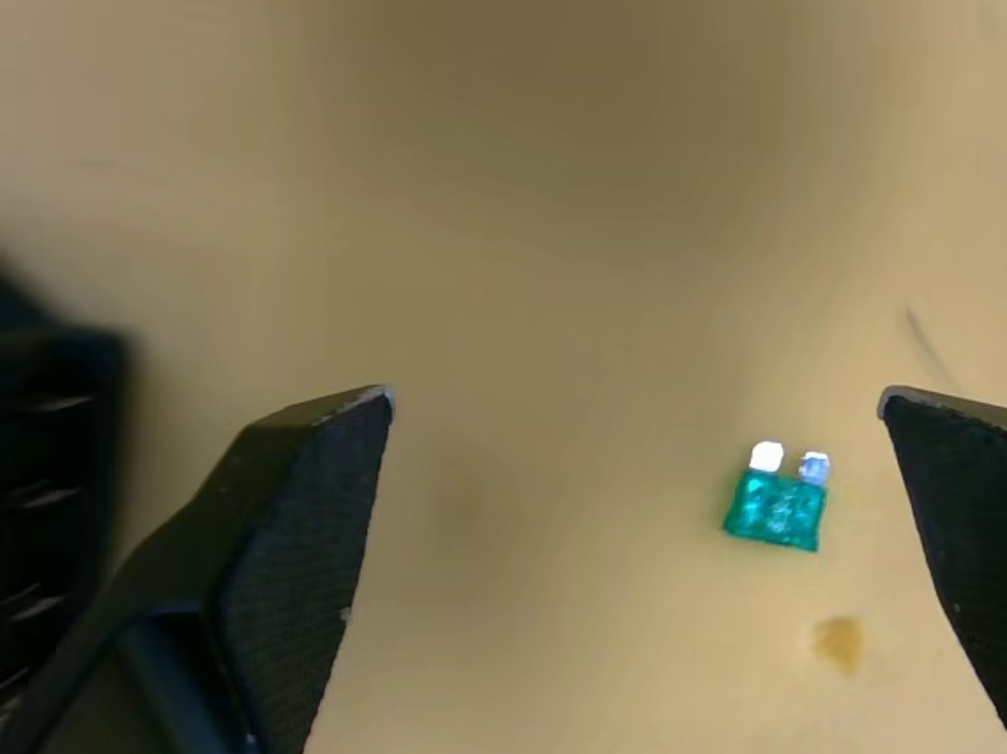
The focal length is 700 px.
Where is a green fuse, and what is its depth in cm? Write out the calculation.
Location: (774, 504)
Edges: (735, 486), (824, 503)
Size in the image = sqrt((824 - 735)^2 + (503 - 486)^2) = 91 px
Actual size: about 1.6 cm
Distance from the camera = focal length * actual size / size in the image = 700 * 1.6 / 91 = 12.3 cm
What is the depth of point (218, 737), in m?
0.058
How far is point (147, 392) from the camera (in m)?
0.101
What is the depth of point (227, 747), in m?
0.058
